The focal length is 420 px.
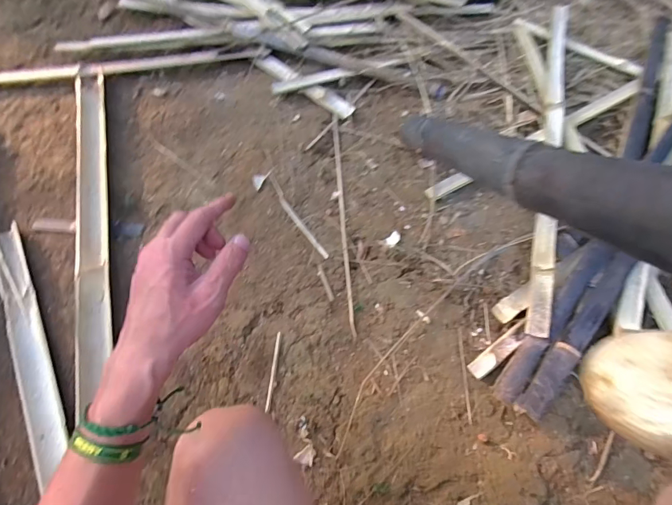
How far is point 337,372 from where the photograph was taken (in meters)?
0.73

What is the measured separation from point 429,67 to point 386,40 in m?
0.14

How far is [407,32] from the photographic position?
3.606 feet

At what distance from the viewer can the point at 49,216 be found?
0.91m

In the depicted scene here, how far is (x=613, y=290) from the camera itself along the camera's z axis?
728mm

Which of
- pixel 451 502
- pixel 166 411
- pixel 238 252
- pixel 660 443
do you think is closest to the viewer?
pixel 660 443

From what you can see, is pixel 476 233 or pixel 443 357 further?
pixel 476 233

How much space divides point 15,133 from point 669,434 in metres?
1.29

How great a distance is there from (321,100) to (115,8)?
741 millimetres

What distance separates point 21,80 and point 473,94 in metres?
1.16

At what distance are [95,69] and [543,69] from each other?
1112mm

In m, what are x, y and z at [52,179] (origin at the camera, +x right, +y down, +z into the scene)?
(-0.644, -0.165, 0.945)

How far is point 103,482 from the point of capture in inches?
11.66

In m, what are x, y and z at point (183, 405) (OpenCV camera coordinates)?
(-0.260, 0.260, 0.710)

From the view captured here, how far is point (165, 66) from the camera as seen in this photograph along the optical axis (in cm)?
110.2

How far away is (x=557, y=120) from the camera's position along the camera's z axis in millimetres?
918

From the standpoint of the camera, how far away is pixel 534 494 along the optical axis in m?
0.64

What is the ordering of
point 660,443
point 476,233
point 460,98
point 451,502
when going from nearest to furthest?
point 660,443 < point 451,502 < point 476,233 < point 460,98

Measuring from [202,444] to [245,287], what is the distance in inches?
17.31

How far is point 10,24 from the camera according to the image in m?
1.21

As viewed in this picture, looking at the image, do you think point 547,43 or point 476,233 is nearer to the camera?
point 476,233

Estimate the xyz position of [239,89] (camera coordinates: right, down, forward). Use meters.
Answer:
(-0.245, -0.414, 1.062)

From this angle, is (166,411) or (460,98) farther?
(460,98)
